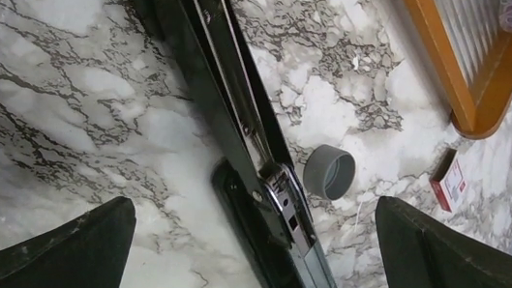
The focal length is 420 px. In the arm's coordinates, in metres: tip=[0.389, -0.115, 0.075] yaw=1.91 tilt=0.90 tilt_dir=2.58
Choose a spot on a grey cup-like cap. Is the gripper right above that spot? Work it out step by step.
Grey cup-like cap: at (331, 162)
Spot straight below the gripper: (167, 161)
Error right in the image ≈ 0.098 m
Error up in the image ≈ -0.023 m
Image right, in the arm's axes = (cos(yaw), sin(yaw)) = (cos(1.91), sin(1.91)) = (-0.333, 0.943)
Image up, in the arm's axes = (-sin(yaw), cos(yaw)) = (-0.943, -0.333)
Move = error right × image right + error up × image up = 0.098 × (-0.333, 0.943) + (-0.023) × (-0.943, -0.333) = (-0.011, 0.100) m
Goal = tip + move = (0.389, -0.115) + (-0.011, 0.100) = (0.378, -0.015) m
Distance to move = √((-0.011)² + 0.100²) = 0.101 m
Lined up (within 0.02 m)? 0.101 ≥ 0.02, so no
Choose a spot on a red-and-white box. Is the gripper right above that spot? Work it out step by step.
Red-and-white box: at (448, 182)
Spot straight below the gripper: (167, 161)
Error right in the image ≈ 0.293 m
Error up in the image ≈ -0.100 m
Image right, in the arm's axes = (cos(yaw), sin(yaw)) = (cos(1.91), sin(1.91)) = (-0.333, 0.943)
Image up, in the arm's axes = (-sin(yaw), cos(yaw)) = (-0.943, -0.333)
Move = error right × image right + error up × image up = 0.293 × (-0.333, 0.943) + (-0.100) × (-0.943, -0.333) = (-0.003, 0.310) m
Goal = tip + move = (0.389, -0.115) + (-0.003, 0.310) = (0.386, 0.195) m
Distance to move = √((-0.003)² + 0.310²) = 0.310 m
Lined up (within 0.02 m)? 0.310 ≥ 0.02, so no
